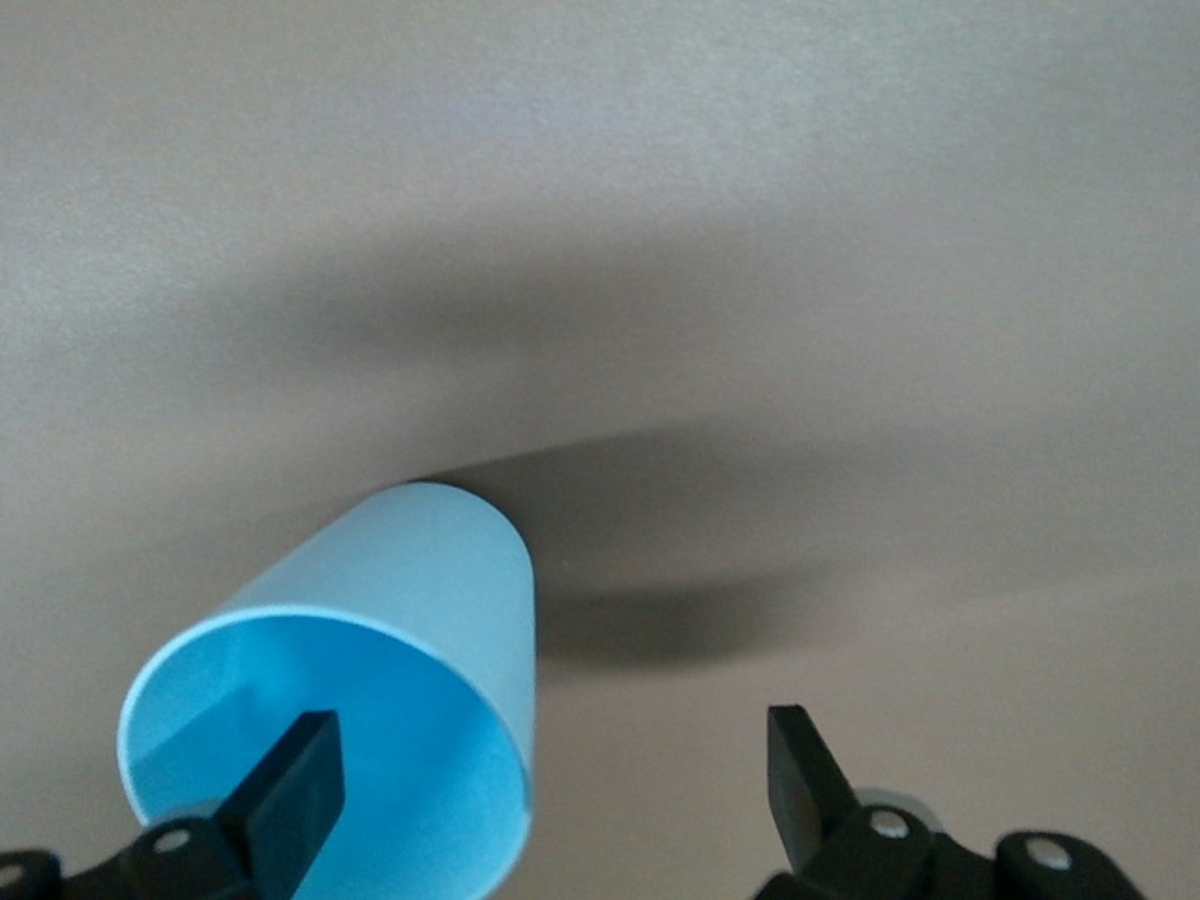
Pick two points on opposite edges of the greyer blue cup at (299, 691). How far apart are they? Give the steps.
Actual size ≈ 7.4 cm
Edges: (130, 691), (533, 691)
Size in pixels = 533 - 130 = 403 px
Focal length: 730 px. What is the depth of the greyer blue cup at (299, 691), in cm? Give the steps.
Depth = focal length × actual size / size in pixels = 730 × 7.4 / 403 = 13.4 cm
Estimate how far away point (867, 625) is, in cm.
20.9
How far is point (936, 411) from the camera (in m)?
0.187
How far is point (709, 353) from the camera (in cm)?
18.4
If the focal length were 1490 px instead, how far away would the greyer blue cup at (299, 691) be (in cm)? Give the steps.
Depth = focal length × actual size / size in pixels = 1490 × 7.4 / 403 = 27.4 cm
